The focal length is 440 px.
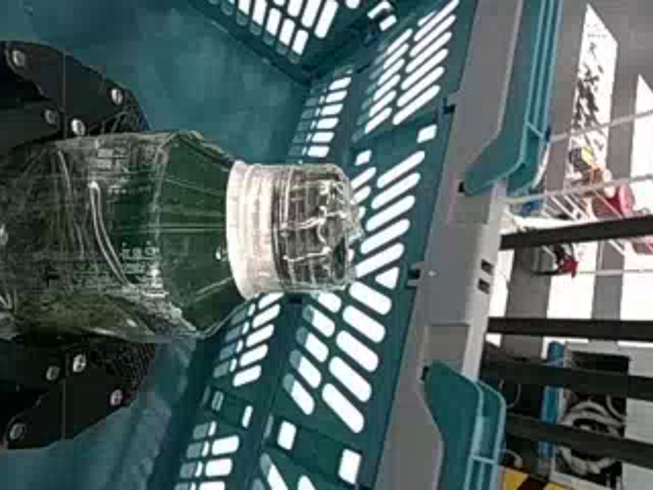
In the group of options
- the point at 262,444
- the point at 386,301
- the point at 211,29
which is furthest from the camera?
the point at 211,29

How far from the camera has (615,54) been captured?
110.92 inches

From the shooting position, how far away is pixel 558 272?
2.103 metres

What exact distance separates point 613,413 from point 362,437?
73.85 inches

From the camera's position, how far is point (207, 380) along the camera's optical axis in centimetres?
33.5

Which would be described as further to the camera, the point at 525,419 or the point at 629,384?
the point at 525,419

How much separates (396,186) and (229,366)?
0.174m

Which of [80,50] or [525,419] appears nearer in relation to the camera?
[80,50]

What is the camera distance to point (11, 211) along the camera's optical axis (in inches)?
5.33

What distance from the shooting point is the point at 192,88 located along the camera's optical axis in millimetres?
362

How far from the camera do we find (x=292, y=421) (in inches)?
9.08

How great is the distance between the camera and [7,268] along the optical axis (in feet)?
0.440

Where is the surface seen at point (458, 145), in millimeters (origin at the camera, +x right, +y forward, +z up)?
(62, 209, 46)

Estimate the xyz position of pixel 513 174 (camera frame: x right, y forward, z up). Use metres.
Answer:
(0.080, 0.192, 0.030)

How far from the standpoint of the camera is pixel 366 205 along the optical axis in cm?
25.5

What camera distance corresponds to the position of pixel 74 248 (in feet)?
0.421

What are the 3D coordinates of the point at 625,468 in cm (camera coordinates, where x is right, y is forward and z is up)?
(102.6, 153.4, -76.8)

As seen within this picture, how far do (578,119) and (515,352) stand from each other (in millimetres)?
1352

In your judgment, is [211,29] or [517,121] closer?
[517,121]

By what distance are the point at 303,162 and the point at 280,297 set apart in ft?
0.392

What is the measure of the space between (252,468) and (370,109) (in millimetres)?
231

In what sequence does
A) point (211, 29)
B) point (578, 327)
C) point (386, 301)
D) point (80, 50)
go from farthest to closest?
1. point (578, 327)
2. point (211, 29)
3. point (80, 50)
4. point (386, 301)

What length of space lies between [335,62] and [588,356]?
5.930 feet
